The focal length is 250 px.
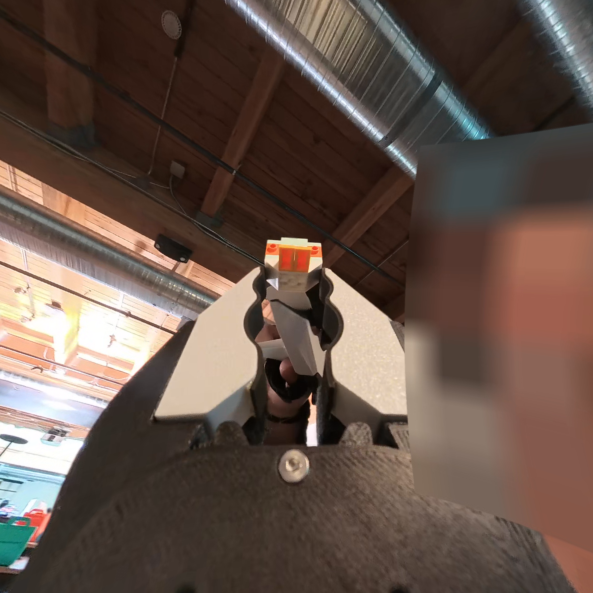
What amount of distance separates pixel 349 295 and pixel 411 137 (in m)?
1.851

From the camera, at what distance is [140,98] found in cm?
201.6

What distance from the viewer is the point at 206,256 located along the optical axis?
237.8cm

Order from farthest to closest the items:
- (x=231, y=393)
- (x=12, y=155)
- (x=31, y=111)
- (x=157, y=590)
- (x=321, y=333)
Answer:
(x=31, y=111) → (x=12, y=155) → (x=321, y=333) → (x=231, y=393) → (x=157, y=590)

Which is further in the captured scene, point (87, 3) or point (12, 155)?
point (12, 155)

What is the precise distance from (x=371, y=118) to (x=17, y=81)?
2834 mm

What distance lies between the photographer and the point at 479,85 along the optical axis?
170.9 cm

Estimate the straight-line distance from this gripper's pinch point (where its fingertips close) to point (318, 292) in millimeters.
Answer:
52

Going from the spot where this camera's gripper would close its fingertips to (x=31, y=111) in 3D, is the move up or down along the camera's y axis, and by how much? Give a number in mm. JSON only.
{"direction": "up", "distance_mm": 1523}

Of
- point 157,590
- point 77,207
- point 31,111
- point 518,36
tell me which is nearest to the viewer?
point 157,590

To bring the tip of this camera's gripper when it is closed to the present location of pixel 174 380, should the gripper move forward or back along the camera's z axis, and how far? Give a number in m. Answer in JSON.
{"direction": "back", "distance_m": 0.080}

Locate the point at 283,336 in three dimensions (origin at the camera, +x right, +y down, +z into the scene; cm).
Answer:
(-0.8, 2.4, 15.0)

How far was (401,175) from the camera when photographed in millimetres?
1964

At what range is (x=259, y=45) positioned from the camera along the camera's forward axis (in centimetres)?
174.3

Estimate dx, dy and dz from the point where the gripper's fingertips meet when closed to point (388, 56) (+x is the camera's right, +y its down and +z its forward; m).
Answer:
(0.478, -1.232, 1.144)

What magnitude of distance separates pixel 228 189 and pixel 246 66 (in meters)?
0.889

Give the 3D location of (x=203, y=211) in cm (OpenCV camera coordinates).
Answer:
(-86.3, -79.4, 232.2)

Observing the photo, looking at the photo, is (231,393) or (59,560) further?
(231,393)

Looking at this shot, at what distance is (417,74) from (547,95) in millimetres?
1160

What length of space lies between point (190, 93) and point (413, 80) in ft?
5.426

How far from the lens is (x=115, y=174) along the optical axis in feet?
7.068

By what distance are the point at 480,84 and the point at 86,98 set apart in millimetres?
2939

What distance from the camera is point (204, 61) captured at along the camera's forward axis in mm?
1831

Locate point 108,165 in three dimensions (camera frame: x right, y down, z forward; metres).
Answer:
(-1.672, -1.165, 2.210)

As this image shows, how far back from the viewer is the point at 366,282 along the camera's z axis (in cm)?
311.1

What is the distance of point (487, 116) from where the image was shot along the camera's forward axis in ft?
6.044

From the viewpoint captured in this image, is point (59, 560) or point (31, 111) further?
point (31, 111)
